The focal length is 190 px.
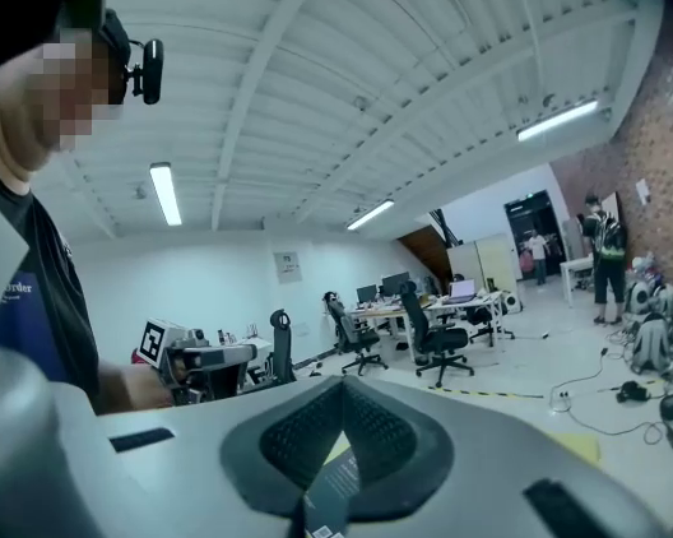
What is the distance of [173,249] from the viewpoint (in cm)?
273.6

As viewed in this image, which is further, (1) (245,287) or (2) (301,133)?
(1) (245,287)

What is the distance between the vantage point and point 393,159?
2745 mm

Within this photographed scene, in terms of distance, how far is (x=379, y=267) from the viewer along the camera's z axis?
5.116 m

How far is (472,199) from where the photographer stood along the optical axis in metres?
6.556

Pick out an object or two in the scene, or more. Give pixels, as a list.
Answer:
- book (337,482)

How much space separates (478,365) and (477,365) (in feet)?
0.070

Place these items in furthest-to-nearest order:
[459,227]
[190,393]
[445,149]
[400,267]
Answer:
[459,227], [400,267], [445,149], [190,393]

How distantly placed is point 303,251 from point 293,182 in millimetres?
1495

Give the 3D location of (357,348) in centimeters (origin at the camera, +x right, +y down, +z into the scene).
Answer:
(29.0, 110.1, 251.1)

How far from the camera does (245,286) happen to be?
3248mm

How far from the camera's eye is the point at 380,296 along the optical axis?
364.6 cm

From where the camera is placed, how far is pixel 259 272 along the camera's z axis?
11.316 feet

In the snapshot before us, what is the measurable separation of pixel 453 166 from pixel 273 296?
12.884ft

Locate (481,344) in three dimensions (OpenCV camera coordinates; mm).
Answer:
(2076, 1056, 2229)

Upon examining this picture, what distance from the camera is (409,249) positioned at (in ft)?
19.192

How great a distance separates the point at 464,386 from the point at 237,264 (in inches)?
147.44

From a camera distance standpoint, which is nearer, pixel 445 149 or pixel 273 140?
pixel 273 140
